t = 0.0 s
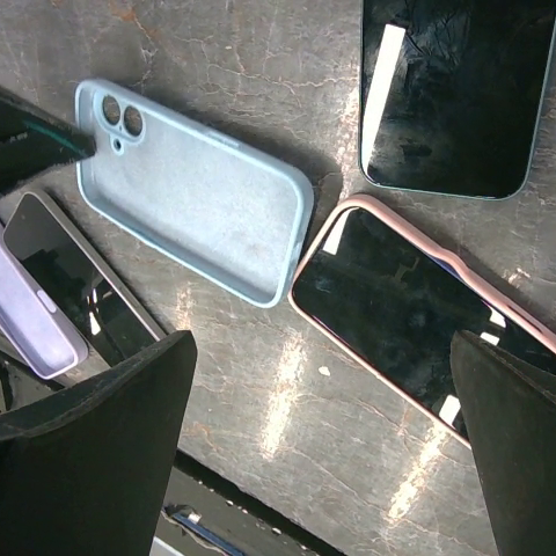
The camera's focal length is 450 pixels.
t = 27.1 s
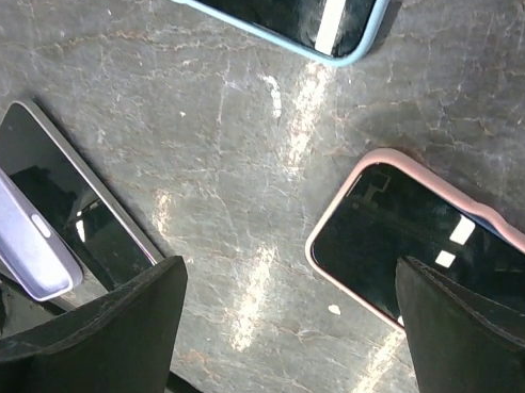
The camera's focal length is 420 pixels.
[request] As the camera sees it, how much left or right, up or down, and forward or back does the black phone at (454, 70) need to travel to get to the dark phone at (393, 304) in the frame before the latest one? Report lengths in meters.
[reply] Left 0.017 m; down 0.091 m; forward 0.047 m.
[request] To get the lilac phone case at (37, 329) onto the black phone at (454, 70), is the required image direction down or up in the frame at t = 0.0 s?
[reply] Up.
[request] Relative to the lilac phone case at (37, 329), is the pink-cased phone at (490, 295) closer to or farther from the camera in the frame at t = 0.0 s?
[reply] Closer.
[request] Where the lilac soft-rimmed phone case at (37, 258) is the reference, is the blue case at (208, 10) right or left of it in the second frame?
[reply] Right.
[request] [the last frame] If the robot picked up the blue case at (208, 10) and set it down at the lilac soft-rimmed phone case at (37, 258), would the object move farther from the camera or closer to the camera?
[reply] Farther.
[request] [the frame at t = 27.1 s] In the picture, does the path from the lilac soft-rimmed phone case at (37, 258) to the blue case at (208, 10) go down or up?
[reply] Up.
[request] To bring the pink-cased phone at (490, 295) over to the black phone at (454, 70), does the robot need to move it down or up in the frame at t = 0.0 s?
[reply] Up.
